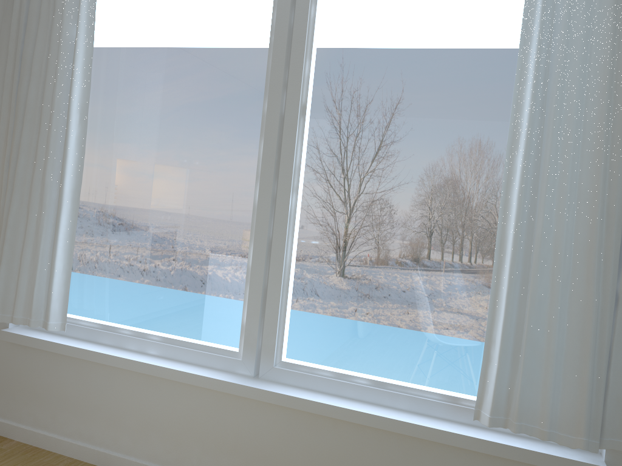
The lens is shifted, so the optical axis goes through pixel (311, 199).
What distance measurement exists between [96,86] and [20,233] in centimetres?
82

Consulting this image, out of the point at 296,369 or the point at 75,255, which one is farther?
the point at 75,255

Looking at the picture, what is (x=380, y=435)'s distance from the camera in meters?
2.13

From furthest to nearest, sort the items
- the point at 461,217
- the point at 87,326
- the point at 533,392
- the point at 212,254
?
the point at 87,326 > the point at 212,254 > the point at 461,217 > the point at 533,392

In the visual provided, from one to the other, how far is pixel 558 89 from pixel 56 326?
239cm

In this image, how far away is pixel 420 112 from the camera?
2210mm

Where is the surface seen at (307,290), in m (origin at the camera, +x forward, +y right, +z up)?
(2.34, -0.01, -0.40)

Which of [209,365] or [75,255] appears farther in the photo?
[75,255]

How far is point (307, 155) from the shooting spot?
2.36 meters

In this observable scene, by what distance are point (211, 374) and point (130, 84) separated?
145 centimetres

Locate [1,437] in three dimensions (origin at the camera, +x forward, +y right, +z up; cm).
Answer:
(272, -157, -121)

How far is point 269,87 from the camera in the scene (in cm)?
239

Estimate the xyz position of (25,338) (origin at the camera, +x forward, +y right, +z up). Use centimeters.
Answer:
(265, -141, -69)

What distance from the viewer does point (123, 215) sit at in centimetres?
266

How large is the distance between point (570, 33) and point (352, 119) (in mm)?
878

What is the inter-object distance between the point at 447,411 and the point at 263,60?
168 cm

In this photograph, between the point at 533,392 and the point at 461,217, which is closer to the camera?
the point at 533,392

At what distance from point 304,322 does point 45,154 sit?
58.3 inches

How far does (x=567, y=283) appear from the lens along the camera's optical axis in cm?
184

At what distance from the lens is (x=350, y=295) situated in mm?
2280

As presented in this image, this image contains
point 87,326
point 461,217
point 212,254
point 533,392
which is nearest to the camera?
point 533,392

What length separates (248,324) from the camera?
239 centimetres

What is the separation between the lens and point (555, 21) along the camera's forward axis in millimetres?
1941
